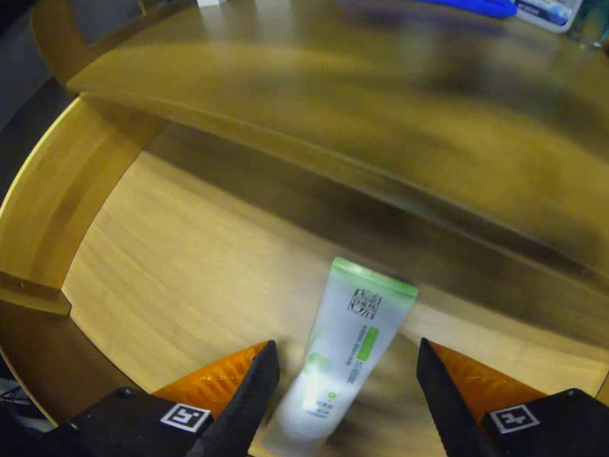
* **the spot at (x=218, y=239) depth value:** 19.7 centimeters
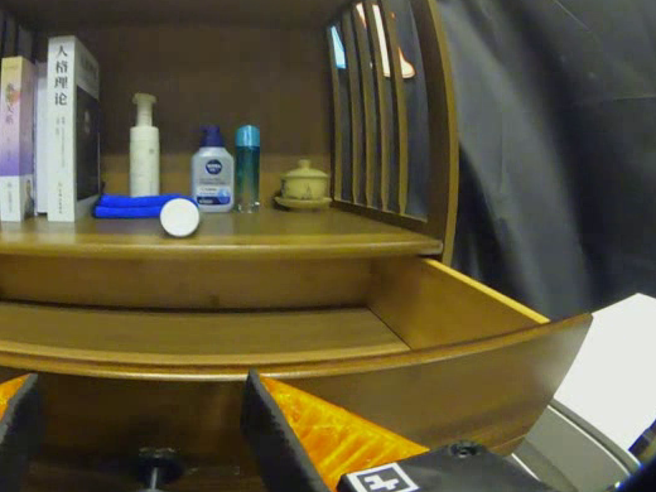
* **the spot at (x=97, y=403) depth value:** 12.7 centimeters
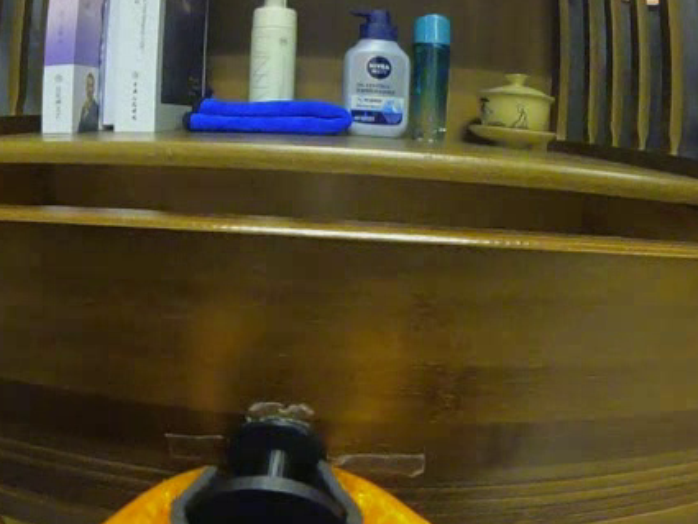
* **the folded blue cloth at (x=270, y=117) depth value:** 41.2 centimeters
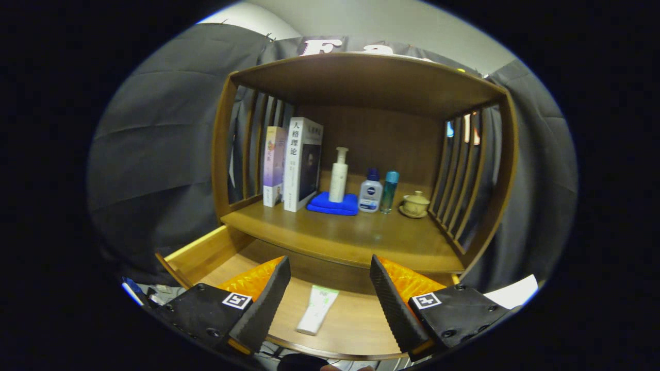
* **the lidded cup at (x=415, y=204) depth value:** 44.0 centimeters
